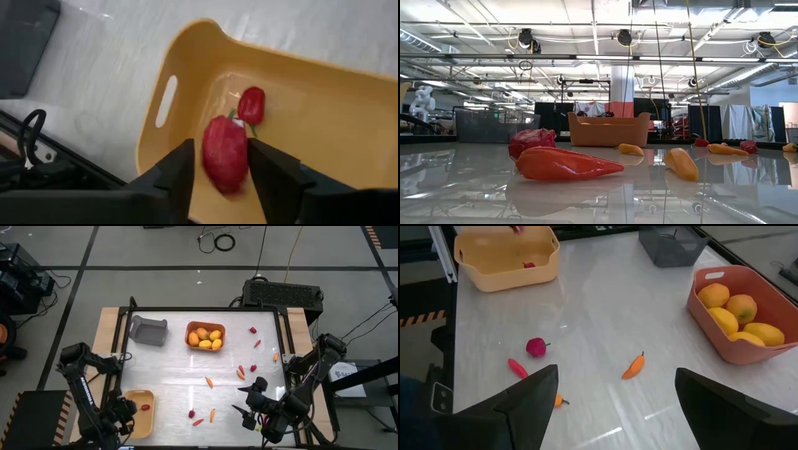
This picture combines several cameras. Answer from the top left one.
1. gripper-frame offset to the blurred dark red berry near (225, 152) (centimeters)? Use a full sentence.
For the tool tip to get to the blurred dark red berry near (225, 152), move it 0.3 cm right, 0.1 cm down and 0.2 cm back.
